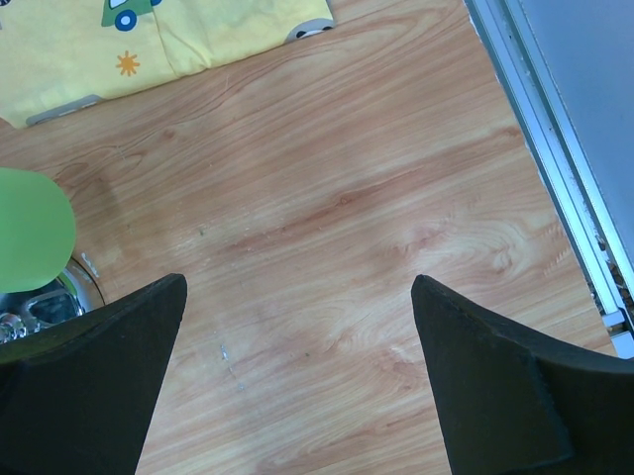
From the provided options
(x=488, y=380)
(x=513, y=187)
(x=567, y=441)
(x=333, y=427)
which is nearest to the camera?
(x=567, y=441)

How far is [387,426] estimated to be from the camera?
0.317 m

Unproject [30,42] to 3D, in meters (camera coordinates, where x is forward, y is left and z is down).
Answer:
(0.324, 0.241, -0.164)

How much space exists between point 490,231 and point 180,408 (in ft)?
0.991

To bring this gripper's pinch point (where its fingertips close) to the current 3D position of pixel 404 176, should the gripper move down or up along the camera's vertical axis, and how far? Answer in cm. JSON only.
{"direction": "up", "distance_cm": 6.6}

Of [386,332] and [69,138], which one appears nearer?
[386,332]

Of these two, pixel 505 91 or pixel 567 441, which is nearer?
pixel 567 441

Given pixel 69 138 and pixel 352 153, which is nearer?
pixel 352 153

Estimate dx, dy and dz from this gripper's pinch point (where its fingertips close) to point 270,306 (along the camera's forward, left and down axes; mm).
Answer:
(176, 30, 41)

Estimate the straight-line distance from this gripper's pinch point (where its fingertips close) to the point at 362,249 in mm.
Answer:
172

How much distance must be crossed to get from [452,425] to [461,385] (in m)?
0.016

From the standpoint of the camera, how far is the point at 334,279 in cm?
31.8

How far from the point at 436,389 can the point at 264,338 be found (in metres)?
0.222

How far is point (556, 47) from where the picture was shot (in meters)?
0.318

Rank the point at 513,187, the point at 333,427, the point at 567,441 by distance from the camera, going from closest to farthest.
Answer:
the point at 567,441 < the point at 513,187 < the point at 333,427

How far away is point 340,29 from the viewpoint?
1.021ft

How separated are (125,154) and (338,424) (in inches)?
11.60

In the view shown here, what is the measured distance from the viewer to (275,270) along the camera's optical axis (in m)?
0.323

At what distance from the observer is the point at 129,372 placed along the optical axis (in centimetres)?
10.5

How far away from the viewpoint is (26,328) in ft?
1.060

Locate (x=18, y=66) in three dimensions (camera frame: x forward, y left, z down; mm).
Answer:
(323, 250, -142)

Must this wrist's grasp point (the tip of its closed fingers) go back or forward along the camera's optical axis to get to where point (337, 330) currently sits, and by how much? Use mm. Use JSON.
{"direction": "forward", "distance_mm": 170}

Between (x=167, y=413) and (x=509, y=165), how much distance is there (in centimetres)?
35.5

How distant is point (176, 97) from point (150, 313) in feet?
0.859

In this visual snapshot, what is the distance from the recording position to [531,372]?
70mm

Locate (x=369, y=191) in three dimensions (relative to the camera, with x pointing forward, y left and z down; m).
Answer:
(0.313, -0.044, -0.035)

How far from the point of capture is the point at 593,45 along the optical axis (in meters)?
0.279
